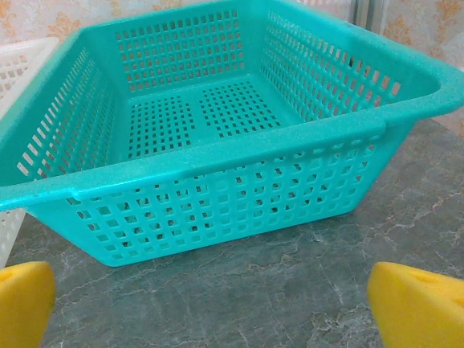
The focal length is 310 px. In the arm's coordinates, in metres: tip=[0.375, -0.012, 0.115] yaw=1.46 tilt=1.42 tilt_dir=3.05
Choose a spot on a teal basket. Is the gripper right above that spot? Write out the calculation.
Teal basket: at (173, 131)
Where the gripper would land: below the image
Error right in the image ≈ -0.056 m
Error up in the image ≈ 0.254 m
Image right, in the arm's axes = (cos(yaw), sin(yaw)) = (cos(1.46), sin(1.46)) = (0.111, 0.994)
Image up, in the arm's axes = (-sin(yaw), cos(yaw)) = (-0.994, 0.111)
Move = error right × image right + error up × image up = -0.056 × (0.111, 0.994) + 0.254 × (-0.994, 0.111) = (-0.259, -0.027) m
Goal = tip + move = (0.375, -0.012) + (-0.259, -0.027) = (0.116, -0.039) m
Length of the move = √((-0.259)² + (-0.027)²) = 0.260 m
Lined up (within 0.02 m)? 0.260 ≥ 0.02, so no
